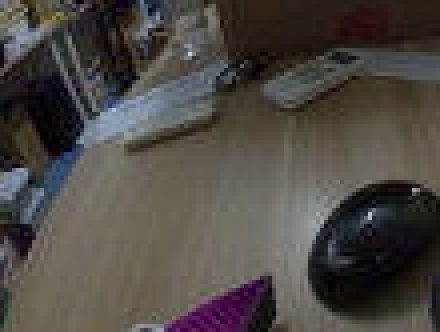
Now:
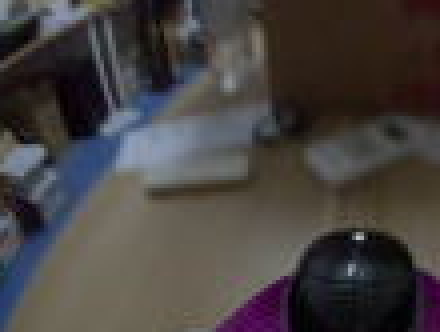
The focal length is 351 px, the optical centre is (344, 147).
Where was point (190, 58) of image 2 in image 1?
[151, 54]
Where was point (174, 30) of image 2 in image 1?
[132, 32]
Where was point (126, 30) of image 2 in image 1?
[86, 40]
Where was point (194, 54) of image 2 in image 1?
[154, 49]
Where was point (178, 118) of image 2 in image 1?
[146, 89]
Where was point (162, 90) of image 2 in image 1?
[129, 91]
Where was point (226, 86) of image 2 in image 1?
[186, 55]
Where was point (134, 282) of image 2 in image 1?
[121, 223]
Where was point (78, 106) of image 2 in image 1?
[52, 122]
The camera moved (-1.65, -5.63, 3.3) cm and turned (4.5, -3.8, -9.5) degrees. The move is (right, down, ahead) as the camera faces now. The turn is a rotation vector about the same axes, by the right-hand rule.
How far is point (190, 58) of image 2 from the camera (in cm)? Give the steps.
In image 1: (151, 54)
Lens distortion: too large to triangulate
Depth ≈ 272.5 cm
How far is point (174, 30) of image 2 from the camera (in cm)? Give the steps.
In image 1: (132, 32)
Lens distortion: too large to triangulate
Depth ≈ 256.3 cm
